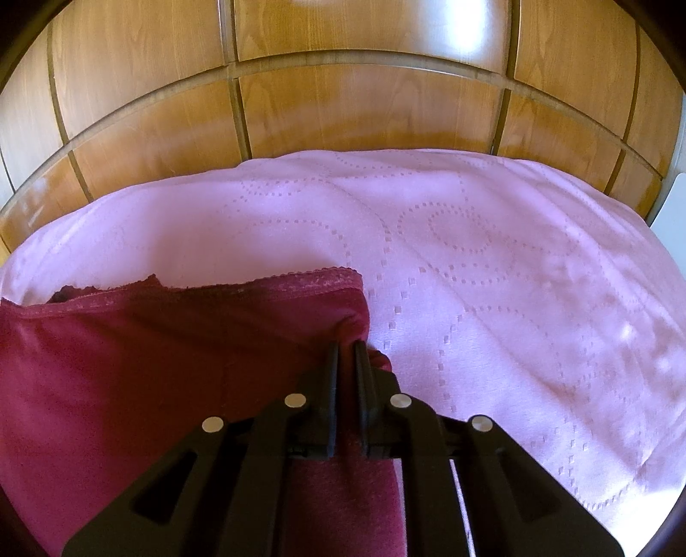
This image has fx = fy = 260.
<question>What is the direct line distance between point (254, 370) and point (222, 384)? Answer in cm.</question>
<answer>around 2.0 centimetres</answer>
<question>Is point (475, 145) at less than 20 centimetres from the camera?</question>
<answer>no</answer>
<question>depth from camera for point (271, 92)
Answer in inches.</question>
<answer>around 10.7 inches</answer>
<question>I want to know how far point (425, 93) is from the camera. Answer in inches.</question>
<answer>around 10.8 inches</answer>
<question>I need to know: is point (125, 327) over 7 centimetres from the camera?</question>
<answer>yes</answer>
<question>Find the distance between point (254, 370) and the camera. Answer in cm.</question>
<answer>around 12.5 centimetres</answer>
